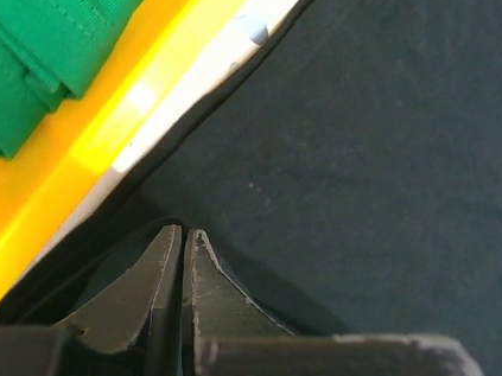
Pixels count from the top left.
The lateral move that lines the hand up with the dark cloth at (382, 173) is 0.104m right.
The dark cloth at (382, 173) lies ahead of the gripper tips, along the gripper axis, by 0.083m.
